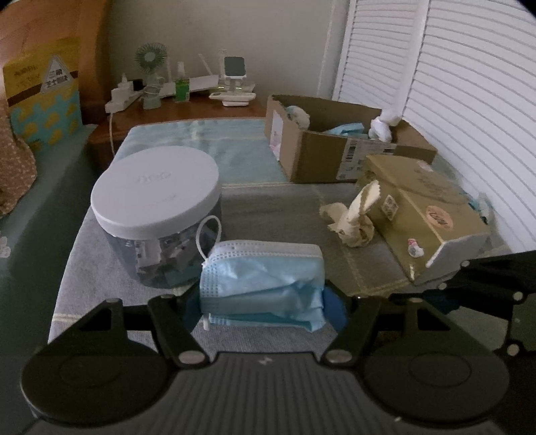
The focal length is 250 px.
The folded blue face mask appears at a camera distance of 5.1 in.
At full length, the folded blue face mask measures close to 2.7 in.
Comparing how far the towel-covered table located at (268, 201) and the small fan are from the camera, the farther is the small fan.
